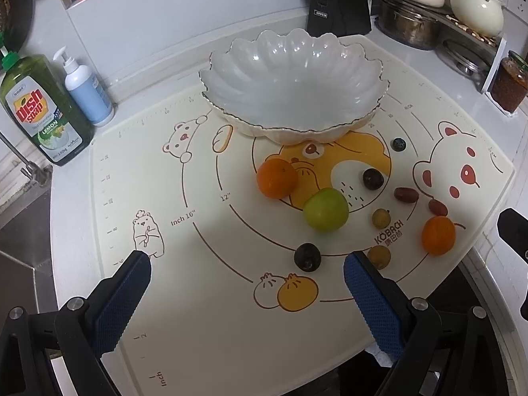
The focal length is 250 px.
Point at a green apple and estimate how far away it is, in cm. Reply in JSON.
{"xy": [326, 209], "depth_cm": 23.0}
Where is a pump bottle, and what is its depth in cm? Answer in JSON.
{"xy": [85, 89], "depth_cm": 35.0}
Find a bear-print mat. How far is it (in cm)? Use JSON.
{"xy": [210, 312], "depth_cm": 22.9}
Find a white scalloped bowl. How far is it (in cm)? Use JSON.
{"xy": [292, 85], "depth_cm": 39.2}
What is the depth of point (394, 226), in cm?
24.7
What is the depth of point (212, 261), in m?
0.26
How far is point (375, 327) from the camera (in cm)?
7.1
